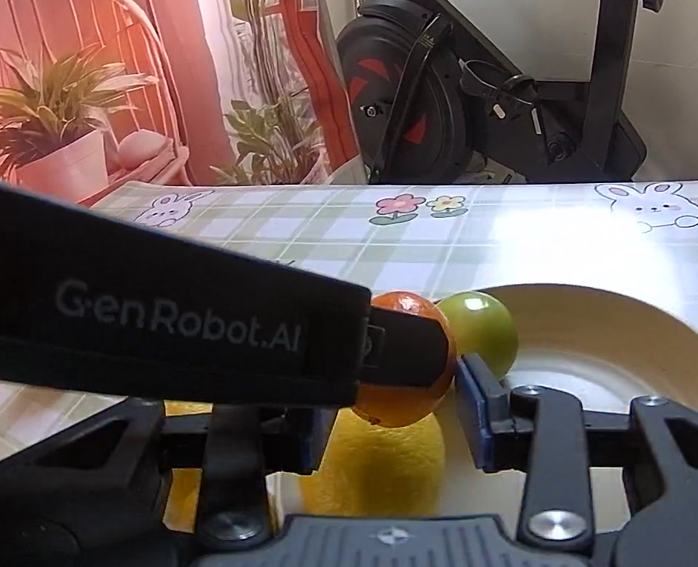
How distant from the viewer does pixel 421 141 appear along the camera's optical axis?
1239 mm

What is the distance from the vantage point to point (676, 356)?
0.697 feet

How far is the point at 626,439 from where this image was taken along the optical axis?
83 mm

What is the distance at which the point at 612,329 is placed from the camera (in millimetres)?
241

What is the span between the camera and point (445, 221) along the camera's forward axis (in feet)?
1.314

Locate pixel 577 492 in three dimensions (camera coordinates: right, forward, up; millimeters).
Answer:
(29, 63, -28)

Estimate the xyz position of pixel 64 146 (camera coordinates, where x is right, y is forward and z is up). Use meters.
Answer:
(-0.397, 0.676, 0.179)

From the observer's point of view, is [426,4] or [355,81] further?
[355,81]

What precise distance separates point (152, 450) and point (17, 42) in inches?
29.13

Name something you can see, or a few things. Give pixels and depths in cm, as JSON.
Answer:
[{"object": "black branded strap", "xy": [101, 327], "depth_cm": 5.5}]

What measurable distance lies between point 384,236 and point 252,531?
13.84 inches

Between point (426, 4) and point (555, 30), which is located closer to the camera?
point (426, 4)

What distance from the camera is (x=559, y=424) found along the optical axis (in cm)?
8.3

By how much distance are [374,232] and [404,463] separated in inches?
9.98

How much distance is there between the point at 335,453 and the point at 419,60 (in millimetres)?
1048

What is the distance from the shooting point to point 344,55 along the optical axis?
128.0cm

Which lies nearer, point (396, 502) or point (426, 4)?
point (396, 502)

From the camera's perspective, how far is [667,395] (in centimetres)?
21.0
